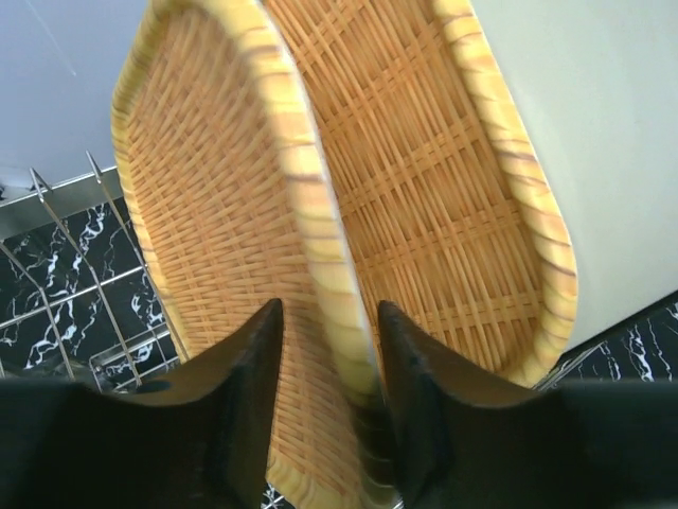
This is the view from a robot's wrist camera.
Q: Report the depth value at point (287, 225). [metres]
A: roughly 0.13 m
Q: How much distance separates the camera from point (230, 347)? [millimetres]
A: roughly 97 mm
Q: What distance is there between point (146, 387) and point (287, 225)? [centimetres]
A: roughly 7 cm
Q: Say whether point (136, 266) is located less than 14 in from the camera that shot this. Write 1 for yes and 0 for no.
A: 0
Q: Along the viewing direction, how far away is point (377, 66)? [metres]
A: roughly 0.16 m
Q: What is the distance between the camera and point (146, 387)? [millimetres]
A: roughly 72 mm
